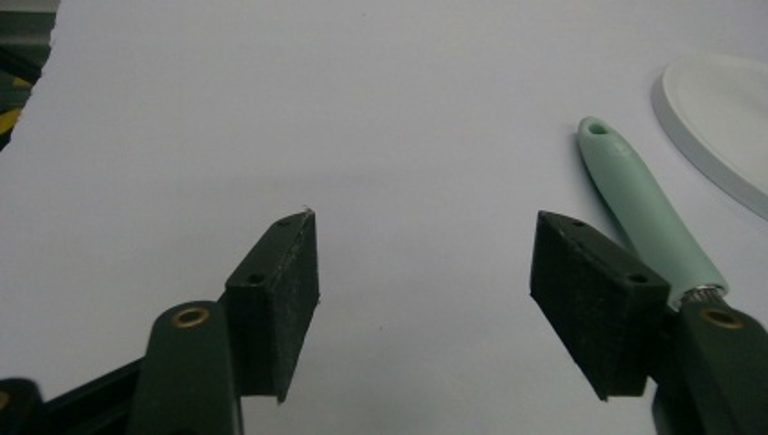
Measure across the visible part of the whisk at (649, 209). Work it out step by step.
Physical size ≈ 2.5 cm
Endpoints: (621, 229), (667, 197)
Size in the image = sqrt((667 - 621)^2 + (229 - 197)^2) = 56 px
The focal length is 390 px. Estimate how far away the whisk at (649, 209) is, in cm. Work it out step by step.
Distance = focal length * physical size / size in the image = 390 * 2.5 / 56 = 17.4 cm
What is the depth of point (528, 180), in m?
0.213
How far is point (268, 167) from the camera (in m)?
0.191
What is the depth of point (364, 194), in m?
0.189
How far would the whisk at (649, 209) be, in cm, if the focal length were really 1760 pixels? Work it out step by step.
Distance = focal length * physical size / size in the image = 1760 * 2.5 / 56 = 78.6 cm
